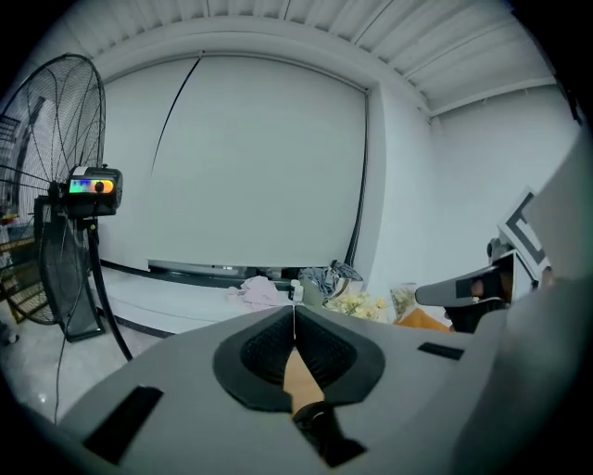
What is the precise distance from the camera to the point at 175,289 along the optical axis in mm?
806

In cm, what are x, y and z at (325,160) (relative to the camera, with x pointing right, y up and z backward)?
(23.8, 61.4, -97.4)

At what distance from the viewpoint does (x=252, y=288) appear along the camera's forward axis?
923 millimetres

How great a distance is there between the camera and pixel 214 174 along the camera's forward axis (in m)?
0.78

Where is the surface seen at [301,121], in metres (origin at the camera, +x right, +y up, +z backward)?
(0.053, 0.892, -0.873)

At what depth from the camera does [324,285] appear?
0.93m

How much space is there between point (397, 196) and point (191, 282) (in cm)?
176.6

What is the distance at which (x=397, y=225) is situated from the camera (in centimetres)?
97.8

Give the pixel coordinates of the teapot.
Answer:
(319,423)

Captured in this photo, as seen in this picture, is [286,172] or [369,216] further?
[369,216]

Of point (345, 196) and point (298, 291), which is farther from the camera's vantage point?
point (345, 196)

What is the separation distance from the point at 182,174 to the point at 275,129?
2.325 ft

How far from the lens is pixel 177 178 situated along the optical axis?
0.72m

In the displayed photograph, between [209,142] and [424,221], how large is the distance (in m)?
1.95

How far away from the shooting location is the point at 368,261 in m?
1.02

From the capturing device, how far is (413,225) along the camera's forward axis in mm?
1047

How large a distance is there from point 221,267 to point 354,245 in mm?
1157

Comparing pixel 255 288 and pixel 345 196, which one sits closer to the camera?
pixel 255 288
